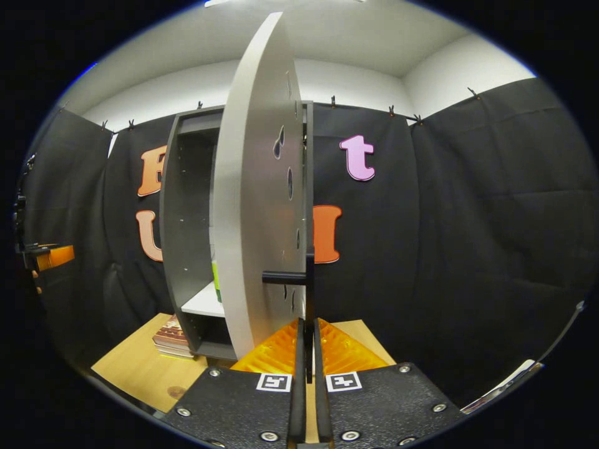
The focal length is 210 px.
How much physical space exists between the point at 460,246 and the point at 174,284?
109.9cm

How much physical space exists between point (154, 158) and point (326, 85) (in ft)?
4.132

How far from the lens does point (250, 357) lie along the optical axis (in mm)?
82

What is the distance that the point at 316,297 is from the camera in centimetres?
94.9

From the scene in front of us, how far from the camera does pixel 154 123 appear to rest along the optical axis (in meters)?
0.865

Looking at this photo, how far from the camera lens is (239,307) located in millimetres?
118

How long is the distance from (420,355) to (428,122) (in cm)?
155.1

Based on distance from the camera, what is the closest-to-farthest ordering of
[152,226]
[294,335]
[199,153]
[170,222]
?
[294,335]
[170,222]
[199,153]
[152,226]

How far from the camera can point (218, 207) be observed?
11.4cm

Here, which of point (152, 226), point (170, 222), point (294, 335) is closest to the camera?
point (294, 335)

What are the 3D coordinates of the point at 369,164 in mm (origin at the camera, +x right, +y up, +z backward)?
(364, 355, -960)

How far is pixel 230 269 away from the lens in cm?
11.6

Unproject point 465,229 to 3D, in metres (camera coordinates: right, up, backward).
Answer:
(0.744, -0.022, -0.677)

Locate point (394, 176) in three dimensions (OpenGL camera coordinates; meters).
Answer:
(0.504, 0.293, -0.962)

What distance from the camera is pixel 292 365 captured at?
75mm

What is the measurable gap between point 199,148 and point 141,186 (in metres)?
0.688

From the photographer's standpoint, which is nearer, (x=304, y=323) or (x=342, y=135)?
(x=304, y=323)

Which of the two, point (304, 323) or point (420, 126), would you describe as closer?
point (304, 323)

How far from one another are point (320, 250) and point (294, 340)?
84.9 cm

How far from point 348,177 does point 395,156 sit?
1.096ft

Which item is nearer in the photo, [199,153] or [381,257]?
[199,153]

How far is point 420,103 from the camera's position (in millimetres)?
1153

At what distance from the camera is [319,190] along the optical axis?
944 mm
